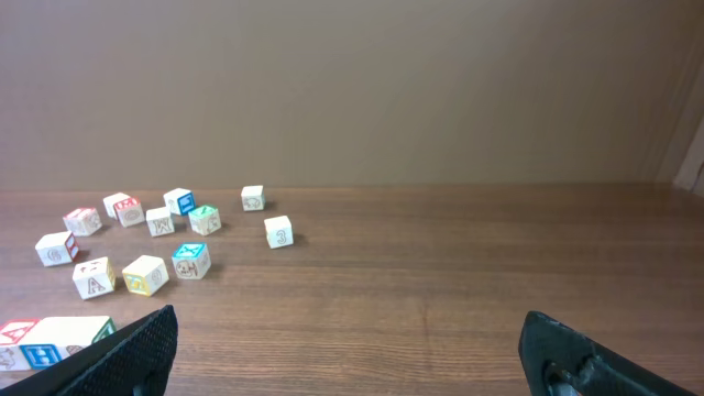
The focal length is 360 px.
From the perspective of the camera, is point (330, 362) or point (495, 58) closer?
point (330, 362)

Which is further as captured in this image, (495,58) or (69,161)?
(69,161)

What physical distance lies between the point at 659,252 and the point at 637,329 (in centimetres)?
15.8

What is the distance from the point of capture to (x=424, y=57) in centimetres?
53.7

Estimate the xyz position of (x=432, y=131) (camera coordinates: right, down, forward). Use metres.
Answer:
(0.139, -0.108, 0.586)

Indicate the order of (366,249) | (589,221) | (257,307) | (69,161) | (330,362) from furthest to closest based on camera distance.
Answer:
(69,161), (589,221), (366,249), (257,307), (330,362)

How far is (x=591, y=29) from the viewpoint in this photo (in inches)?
20.33

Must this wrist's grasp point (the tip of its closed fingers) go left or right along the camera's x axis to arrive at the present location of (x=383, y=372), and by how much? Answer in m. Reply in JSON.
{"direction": "right", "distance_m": 0.029}

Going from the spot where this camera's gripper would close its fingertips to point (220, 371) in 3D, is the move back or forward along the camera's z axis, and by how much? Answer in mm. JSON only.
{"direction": "forward", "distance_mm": 200}

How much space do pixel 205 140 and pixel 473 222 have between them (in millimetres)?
450

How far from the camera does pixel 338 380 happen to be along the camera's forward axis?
283mm

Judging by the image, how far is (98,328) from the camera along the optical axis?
303 mm

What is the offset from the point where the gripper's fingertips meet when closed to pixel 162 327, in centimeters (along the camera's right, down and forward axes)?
(-4.6, -0.2, -0.7)

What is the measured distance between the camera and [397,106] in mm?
569

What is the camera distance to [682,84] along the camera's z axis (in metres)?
0.547

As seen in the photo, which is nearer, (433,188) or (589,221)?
(589,221)

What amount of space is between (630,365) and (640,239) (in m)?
0.494

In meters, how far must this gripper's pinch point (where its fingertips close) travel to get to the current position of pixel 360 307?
0.271

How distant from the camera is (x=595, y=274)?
0.386 m

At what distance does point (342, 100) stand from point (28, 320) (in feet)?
1.503

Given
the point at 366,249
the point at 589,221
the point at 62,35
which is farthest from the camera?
the point at 62,35

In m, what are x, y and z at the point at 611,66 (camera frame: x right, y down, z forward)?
(0.400, -0.199, 0.538)

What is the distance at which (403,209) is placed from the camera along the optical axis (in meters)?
0.540

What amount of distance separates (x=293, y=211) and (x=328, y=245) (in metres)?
0.114

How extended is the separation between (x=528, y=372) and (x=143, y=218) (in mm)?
566

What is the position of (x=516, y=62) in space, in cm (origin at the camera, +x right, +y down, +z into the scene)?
(25.5, -20.5, 53.7)

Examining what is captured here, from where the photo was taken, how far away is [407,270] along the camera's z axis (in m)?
0.405
